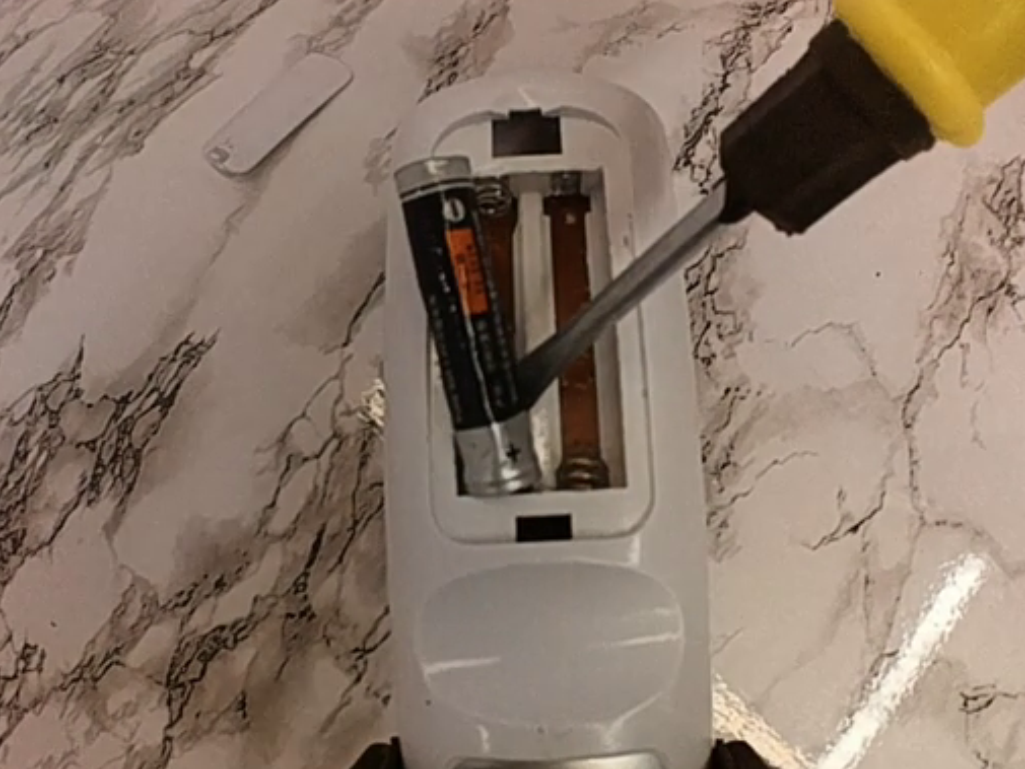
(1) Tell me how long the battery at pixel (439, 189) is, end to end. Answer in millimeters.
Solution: It's 44 mm long.
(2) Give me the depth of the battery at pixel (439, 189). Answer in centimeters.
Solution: Roughly 8.3 cm from the viewpoint.
